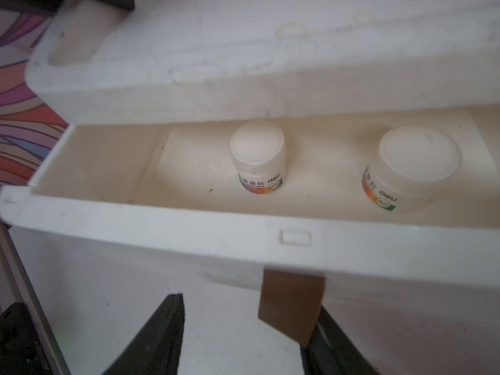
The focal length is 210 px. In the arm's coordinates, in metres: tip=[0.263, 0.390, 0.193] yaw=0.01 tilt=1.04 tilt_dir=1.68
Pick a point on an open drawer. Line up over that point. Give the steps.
Open drawer: at (181, 233)
Spot straight below the gripper: (273, 322)
Error right in the picture ≈ -0.020 m
Error up in the picture ≈ 0.021 m
Picture right, in the arm's axes = (cos(yaw), sin(yaw)) = (cos(0.01), sin(0.01)) = (1.000, 0.010)
Picture up, in the arm's axes = (-sin(yaw), cos(yaw)) = (-0.010, 1.000)
Move = error right * picture right + error up * picture up = -0.020 * (1.000, 0.010) + 0.021 * (-0.010, 1.000) = (-0.020, 0.021) m
Goal = tip + move = (0.263, 0.390) + (-0.020, 0.021) = (0.243, 0.411) m
Distance to move = sqrt((-0.020)^2 + 0.021^2) = 0.029 m
Lined up before the move (within 0.02 m)? 0.029 >= 0.02, so no
